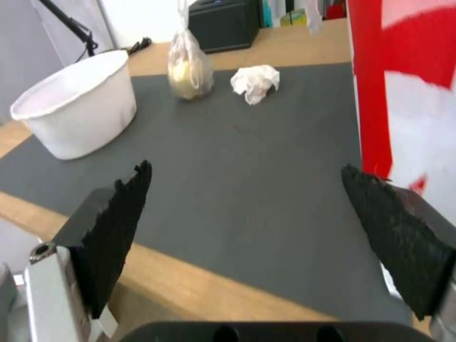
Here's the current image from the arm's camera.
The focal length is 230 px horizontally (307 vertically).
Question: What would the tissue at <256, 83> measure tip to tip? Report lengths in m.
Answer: 0.085 meters

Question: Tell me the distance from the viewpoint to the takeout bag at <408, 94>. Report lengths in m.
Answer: 0.137 meters

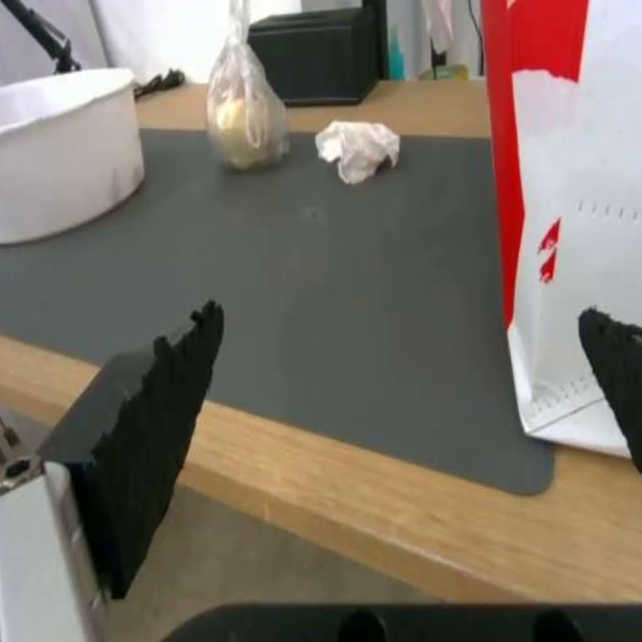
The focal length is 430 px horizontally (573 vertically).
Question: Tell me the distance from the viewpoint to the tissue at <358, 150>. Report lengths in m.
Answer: 0.467 meters

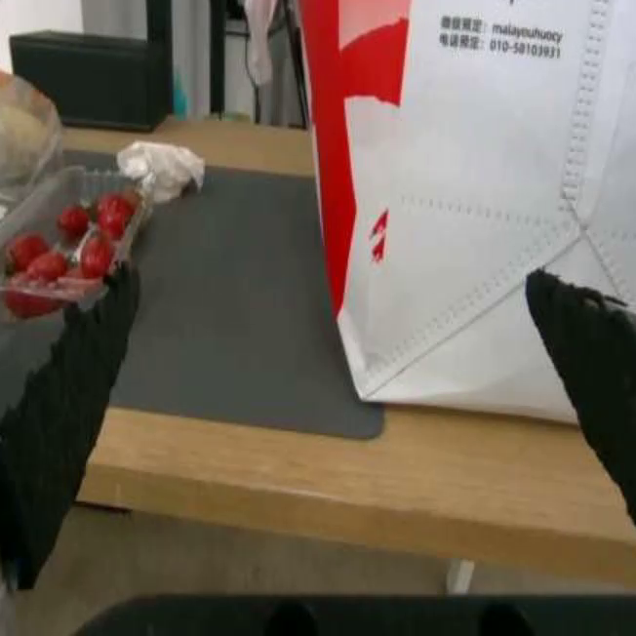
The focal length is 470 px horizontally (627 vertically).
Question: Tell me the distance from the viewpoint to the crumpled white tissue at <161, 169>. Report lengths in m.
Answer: 0.505 meters

